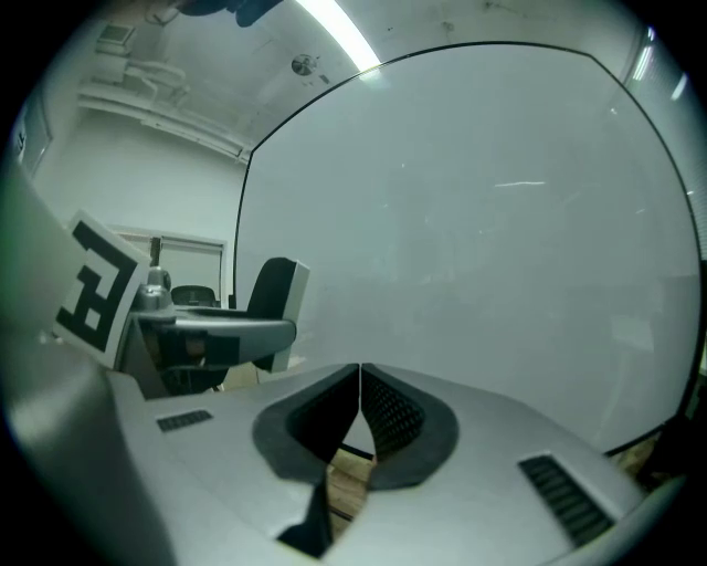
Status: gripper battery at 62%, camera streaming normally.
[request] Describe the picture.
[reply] A fisheye view past a grey gripper with black fingers shows a large, blank whiteboard-like panel with a dark frame, a black-and-white marker on the left, and a lit ceiling with pipes.
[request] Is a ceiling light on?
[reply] Yes, it's on.
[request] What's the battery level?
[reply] 62%
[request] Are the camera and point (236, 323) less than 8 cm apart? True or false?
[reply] False.
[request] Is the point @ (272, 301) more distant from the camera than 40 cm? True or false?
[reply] False.
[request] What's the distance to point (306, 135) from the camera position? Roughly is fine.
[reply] Looks like 33 cm.
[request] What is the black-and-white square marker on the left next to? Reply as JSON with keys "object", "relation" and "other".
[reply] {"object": "black-and-white square marker", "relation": "next to", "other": "silver-grey arm with a black pad"}
